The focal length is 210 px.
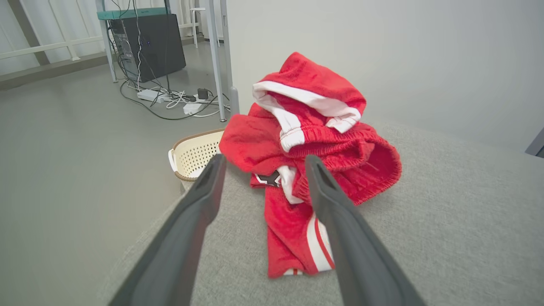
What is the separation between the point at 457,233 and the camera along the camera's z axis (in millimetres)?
194

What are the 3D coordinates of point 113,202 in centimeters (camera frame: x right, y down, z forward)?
(-62.5, 21.9, 81.1)

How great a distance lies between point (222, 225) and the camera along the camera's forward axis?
22.0cm

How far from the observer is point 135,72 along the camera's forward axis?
1.607 meters

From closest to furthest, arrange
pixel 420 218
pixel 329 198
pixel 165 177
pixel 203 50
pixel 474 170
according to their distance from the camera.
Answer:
pixel 329 198 → pixel 420 218 → pixel 474 170 → pixel 165 177 → pixel 203 50

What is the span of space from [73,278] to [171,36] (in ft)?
5.438

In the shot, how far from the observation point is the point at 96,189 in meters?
0.866

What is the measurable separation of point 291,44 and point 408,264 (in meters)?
0.698

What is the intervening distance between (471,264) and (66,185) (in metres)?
1.255

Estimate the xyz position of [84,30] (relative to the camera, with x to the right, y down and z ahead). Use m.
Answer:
(-1.679, -1.053, 1.781)

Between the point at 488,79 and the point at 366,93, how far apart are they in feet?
0.959

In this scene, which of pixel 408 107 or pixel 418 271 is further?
pixel 408 107

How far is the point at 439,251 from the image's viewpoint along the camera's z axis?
0.182 meters

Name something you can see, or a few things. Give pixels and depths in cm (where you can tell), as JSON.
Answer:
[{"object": "garment", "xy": [310, 149]}, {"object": "power strip", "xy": [149, 95], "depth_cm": 155.6}]

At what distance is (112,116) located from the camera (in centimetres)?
138.6

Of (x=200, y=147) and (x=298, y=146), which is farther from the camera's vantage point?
(x=200, y=147)

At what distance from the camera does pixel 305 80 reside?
19.2cm

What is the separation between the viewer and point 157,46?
1565 millimetres
